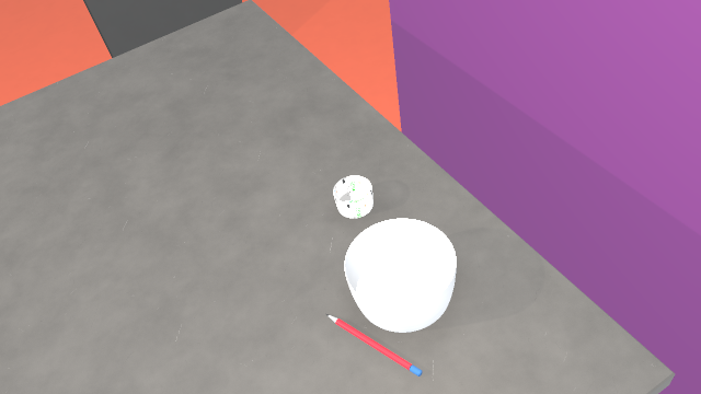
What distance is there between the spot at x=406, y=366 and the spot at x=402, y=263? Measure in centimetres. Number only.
14
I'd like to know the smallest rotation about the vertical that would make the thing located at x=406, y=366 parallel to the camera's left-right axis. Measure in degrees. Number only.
38
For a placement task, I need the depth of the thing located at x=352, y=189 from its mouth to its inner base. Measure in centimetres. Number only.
3
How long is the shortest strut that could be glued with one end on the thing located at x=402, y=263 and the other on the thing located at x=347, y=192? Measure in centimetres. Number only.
7
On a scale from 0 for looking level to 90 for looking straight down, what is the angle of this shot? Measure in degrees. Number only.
47
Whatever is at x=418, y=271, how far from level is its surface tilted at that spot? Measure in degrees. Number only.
0
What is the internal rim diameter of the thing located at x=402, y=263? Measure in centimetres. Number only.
13
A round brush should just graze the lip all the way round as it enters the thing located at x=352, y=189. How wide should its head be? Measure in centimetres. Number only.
5
